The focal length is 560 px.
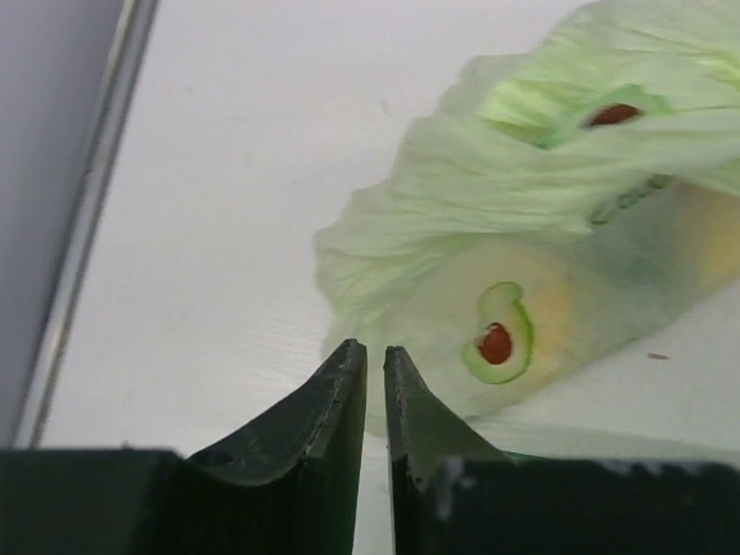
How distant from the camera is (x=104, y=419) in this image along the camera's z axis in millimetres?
372

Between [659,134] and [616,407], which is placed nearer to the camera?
[659,134]

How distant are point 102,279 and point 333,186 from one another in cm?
17.6

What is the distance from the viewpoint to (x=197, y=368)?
0.375 m

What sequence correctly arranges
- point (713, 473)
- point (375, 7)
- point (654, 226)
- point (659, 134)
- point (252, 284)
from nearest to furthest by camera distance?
point (713, 473) → point (659, 134) → point (654, 226) → point (252, 284) → point (375, 7)

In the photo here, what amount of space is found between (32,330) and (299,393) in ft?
1.320

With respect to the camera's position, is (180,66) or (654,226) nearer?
(654,226)

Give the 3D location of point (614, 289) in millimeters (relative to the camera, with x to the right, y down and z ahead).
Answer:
(129, 6, 288)

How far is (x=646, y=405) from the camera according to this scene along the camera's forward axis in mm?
340

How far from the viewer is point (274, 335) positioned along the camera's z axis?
375mm

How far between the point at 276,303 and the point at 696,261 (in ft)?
0.856

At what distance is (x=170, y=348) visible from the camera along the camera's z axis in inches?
14.99

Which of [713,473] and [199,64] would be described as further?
[199,64]

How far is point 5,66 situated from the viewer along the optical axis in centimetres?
38.4

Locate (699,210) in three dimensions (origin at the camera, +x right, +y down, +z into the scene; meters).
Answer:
(0.178, -0.036, 0.291)

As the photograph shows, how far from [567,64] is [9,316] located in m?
0.400

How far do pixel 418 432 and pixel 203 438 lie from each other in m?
0.310

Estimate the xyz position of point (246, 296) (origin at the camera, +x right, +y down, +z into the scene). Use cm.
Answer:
(-8.5, 1.3, 38.5)

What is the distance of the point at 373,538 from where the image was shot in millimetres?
335

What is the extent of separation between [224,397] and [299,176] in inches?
6.41

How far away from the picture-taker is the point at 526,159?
8.04 inches

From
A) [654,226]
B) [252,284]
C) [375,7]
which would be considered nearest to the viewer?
[654,226]

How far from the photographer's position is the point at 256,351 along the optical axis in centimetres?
37.4
